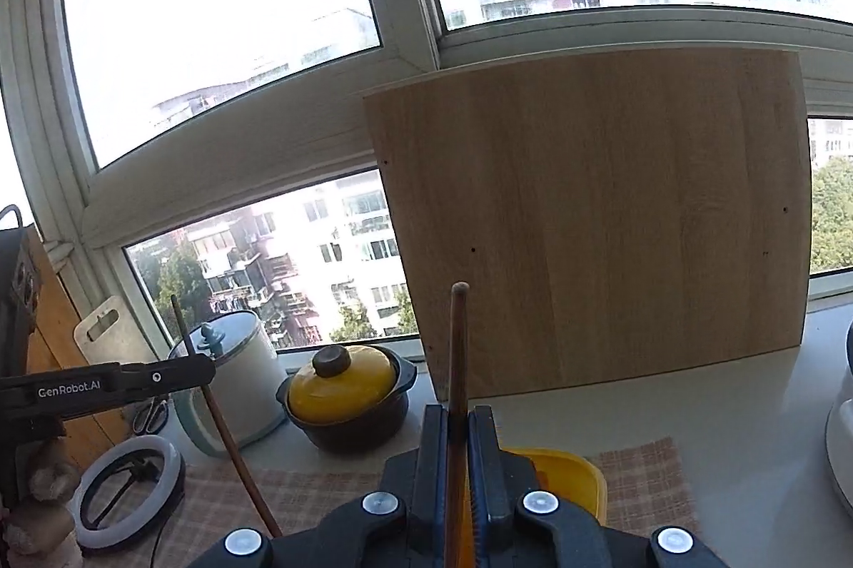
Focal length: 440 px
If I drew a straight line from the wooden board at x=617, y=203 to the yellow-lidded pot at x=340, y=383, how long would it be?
39.6 centimetres
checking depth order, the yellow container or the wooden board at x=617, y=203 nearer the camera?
the yellow container
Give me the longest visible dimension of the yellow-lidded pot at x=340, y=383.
14.7 centimetres
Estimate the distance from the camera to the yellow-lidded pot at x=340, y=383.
52.5 centimetres
